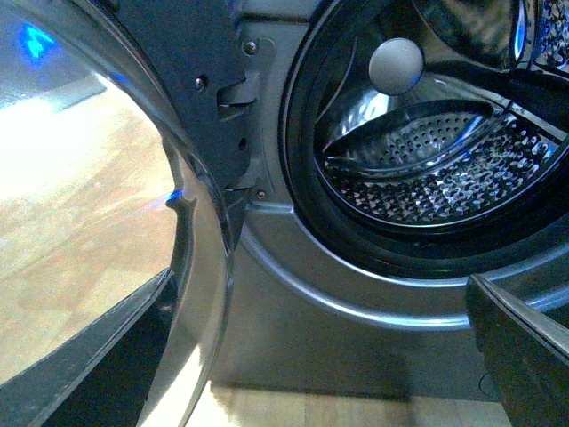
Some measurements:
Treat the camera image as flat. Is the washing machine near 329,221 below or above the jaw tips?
The washing machine near 329,221 appears above the jaw tips in the camera image.
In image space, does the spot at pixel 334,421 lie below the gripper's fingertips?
Yes.
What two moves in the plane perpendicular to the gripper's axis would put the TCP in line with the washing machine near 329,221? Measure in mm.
Go 44 mm to the right and 149 mm down.
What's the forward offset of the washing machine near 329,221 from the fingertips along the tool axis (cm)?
28.7 cm in the pointing direction.
